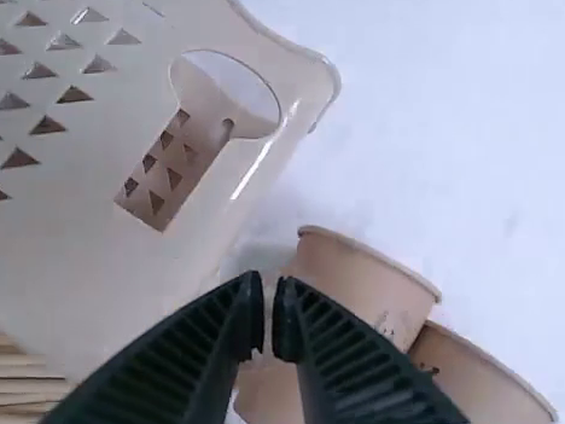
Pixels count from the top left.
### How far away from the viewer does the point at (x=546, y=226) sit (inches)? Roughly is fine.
14 inches

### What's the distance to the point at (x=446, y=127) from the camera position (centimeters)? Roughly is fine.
34 centimeters

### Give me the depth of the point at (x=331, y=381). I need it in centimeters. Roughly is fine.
10 centimeters

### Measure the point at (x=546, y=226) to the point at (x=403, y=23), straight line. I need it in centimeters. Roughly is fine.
16 centimeters

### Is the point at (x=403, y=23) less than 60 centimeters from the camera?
yes

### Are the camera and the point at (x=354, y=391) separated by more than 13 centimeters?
no

